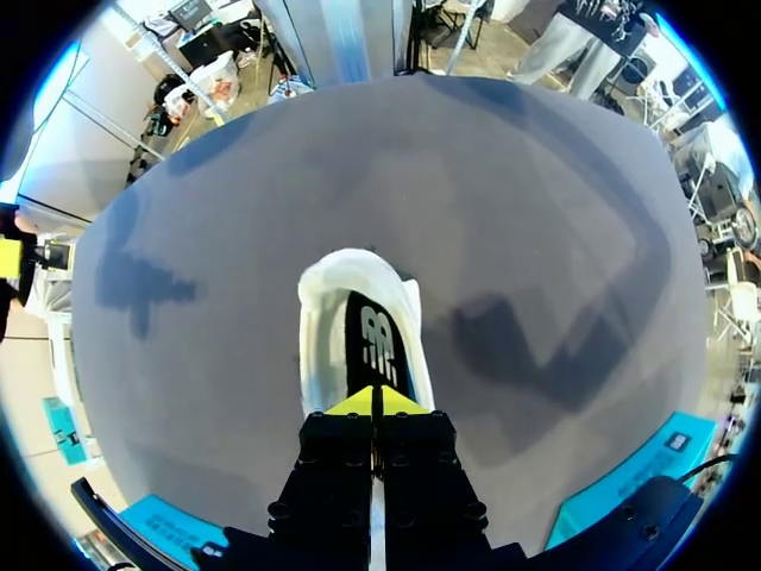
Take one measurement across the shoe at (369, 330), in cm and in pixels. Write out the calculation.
Actual size ≈ 7.1 cm
Edge pixels: (300, 333), (420, 328)
Apparent size = √((420 − 300)² + (333 − 328)²) = 120 px
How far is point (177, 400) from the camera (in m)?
0.233
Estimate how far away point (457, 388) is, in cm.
21.7
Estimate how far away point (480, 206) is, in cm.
23.2
